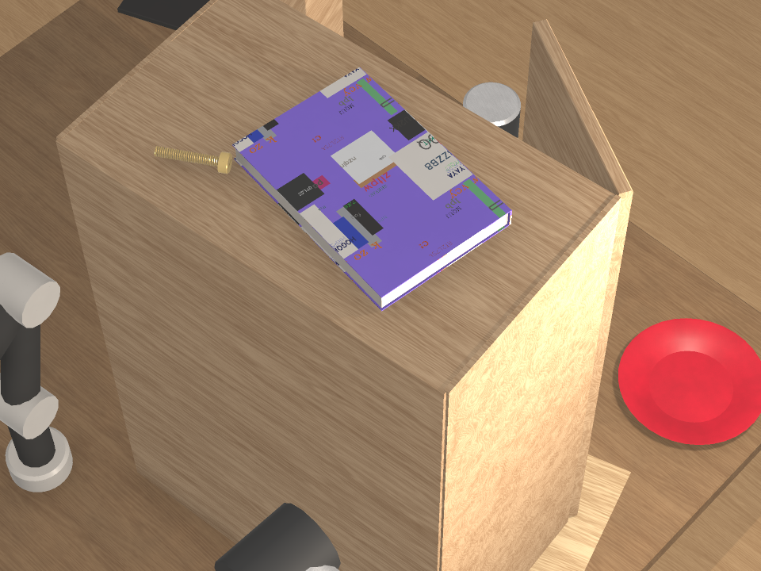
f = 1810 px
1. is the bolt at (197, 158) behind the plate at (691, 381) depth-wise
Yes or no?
no
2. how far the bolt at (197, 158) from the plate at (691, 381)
0.84 metres
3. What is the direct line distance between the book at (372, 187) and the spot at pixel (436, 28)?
1.85 metres
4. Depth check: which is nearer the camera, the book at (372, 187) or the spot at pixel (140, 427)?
the book at (372, 187)
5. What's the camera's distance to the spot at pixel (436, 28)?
3.38 metres
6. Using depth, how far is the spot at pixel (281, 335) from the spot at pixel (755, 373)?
0.80 metres
